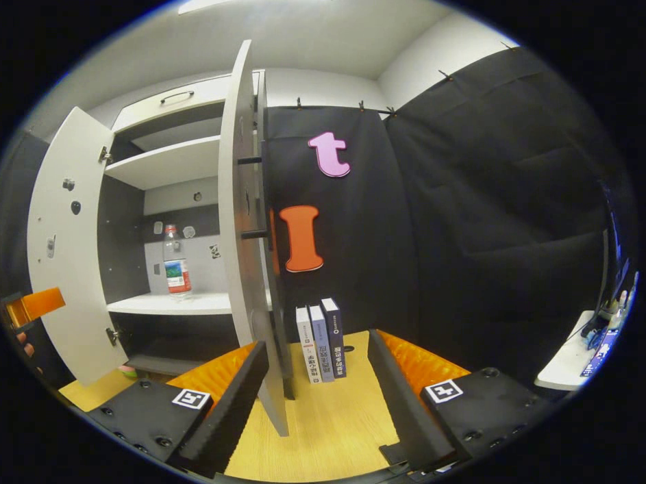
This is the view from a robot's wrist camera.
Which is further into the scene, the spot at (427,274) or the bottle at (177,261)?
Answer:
the spot at (427,274)
